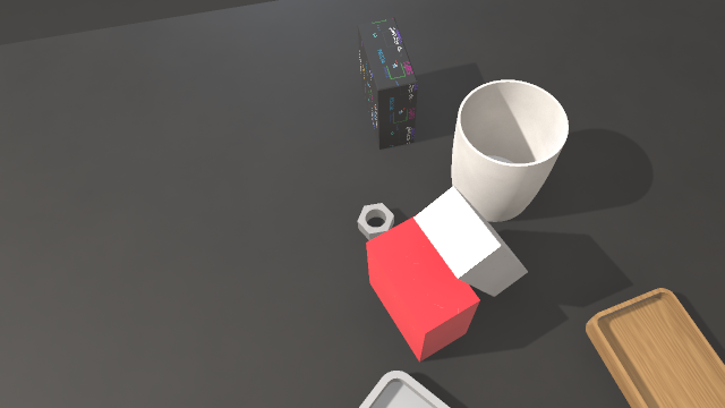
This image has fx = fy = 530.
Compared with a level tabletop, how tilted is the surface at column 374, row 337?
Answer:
0 deg.
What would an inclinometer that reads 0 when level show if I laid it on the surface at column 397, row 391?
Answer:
0 deg.
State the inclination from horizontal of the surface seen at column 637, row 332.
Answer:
0 deg.
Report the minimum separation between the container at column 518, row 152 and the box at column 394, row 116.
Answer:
4 centimetres.
